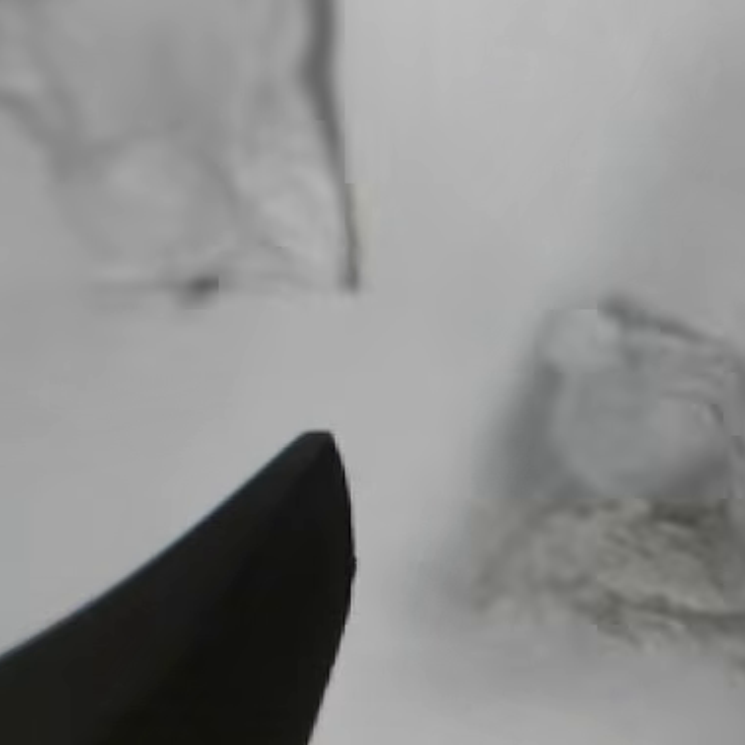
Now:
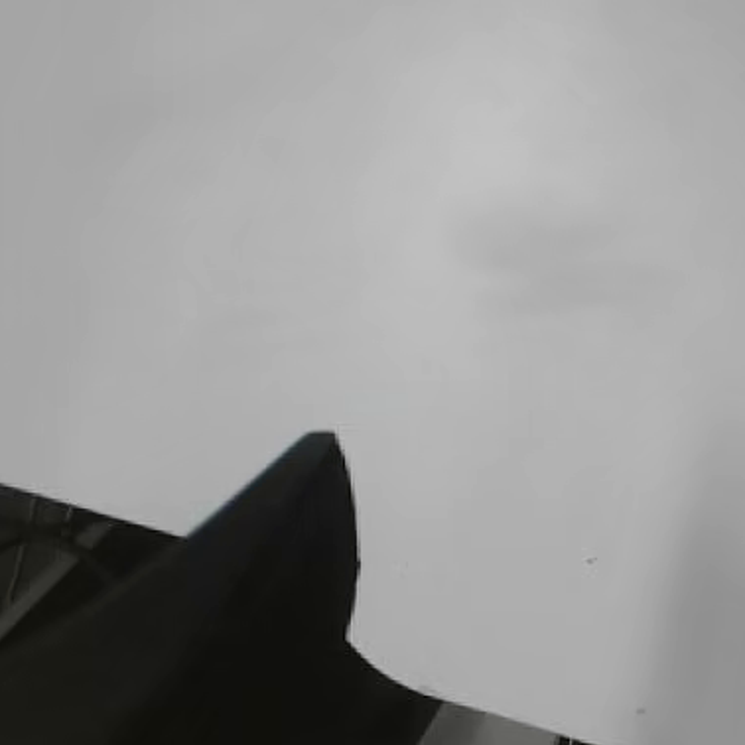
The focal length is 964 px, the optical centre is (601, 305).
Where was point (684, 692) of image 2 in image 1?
out of view
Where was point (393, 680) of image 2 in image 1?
out of view
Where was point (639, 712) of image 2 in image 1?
out of view
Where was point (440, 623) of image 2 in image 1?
out of view
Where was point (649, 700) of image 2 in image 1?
out of view
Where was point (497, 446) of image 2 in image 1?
out of view
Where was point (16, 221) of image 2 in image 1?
out of view
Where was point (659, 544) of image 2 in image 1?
out of view
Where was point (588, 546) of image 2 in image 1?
out of view
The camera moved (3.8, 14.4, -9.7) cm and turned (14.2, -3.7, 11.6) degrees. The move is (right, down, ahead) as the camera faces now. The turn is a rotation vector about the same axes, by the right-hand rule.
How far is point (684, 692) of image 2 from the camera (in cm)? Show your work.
In image 1: out of view, so can't triangulate
Depth ~ 28.4 cm
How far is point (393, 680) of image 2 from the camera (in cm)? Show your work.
In image 1: out of view, so can't triangulate
Depth ~ 29.2 cm
